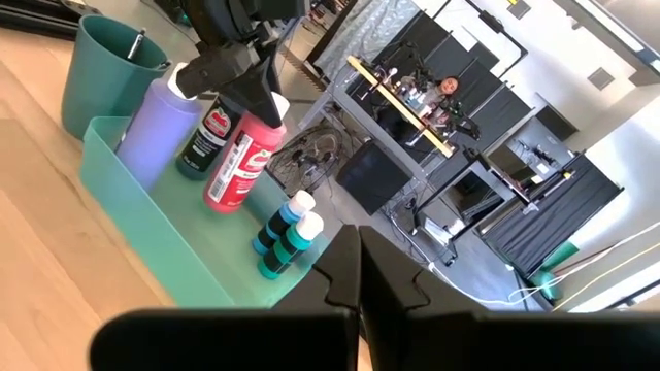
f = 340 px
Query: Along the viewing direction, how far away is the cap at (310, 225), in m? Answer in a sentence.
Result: From where the picture was taken, the cap at (310, 225) is about 0.387 m away.
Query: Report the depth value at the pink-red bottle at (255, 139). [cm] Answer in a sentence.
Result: The camera is separated from the pink-red bottle at (255, 139) by 36.0 cm.
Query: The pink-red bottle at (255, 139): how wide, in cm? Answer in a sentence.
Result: Width-wise, the pink-red bottle at (255, 139) comes in at 4.6 cm.
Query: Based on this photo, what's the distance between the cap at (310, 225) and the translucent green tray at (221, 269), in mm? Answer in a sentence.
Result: The distance separating the cap at (310, 225) and the translucent green tray at (221, 269) is roughly 115 mm.
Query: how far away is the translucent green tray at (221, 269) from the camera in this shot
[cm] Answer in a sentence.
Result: Along the camera's viewing axis, the translucent green tray at (221, 269) is 38.3 cm out.
